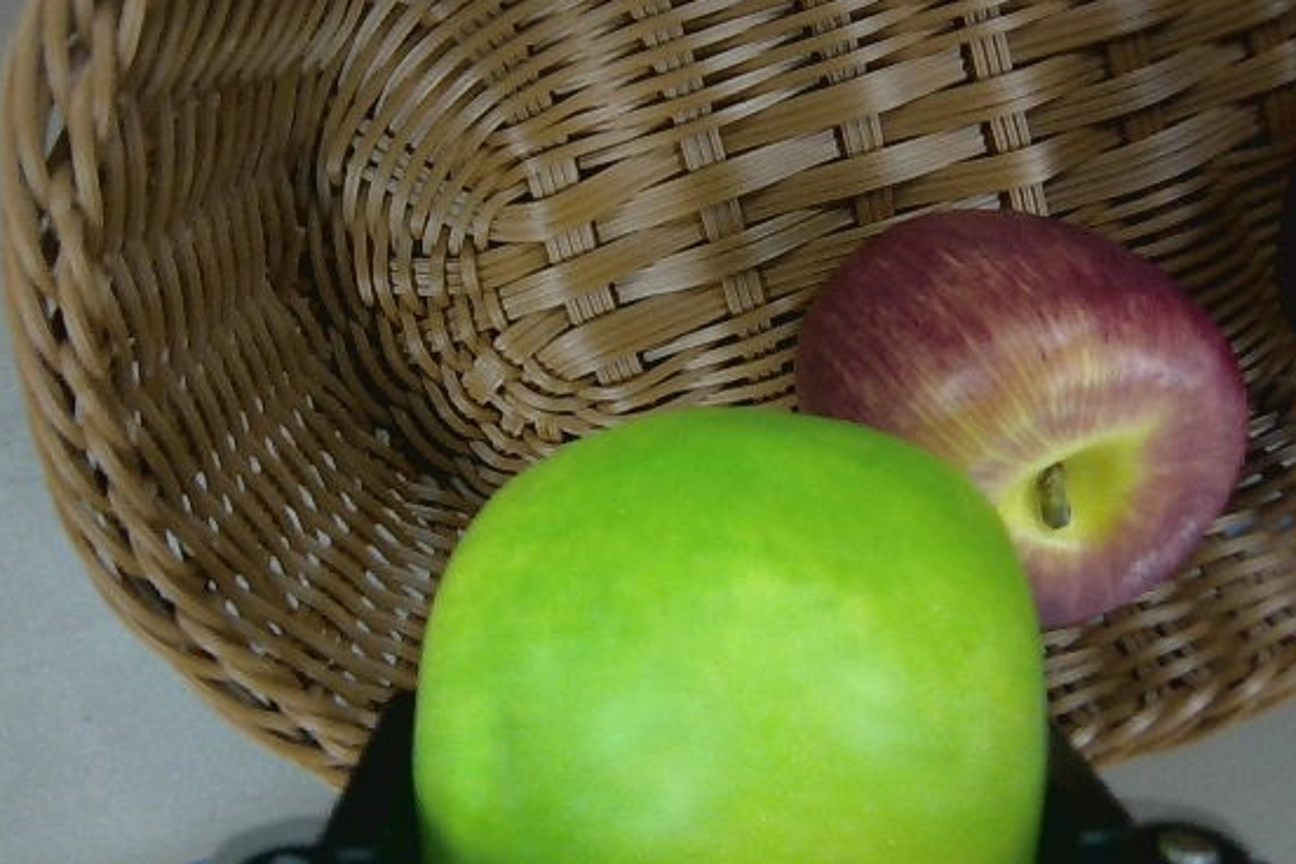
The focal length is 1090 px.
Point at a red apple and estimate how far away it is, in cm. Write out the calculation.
Location: (1003, 339)
Edge pixels: (871, 240), (1200, 534)
Size in the image = √((1200 - 871)² + (534 - 240)²) = 441 px
Real size ≈ 8.2 cm
Distance from the camera = focal length × real size / size in the image = 1090 × 8.2 / 441 = 20.3 cm
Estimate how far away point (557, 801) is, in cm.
10.7
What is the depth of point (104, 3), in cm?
16.3
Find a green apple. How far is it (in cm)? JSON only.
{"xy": [733, 651], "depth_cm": 10.8}
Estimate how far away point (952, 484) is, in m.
0.131
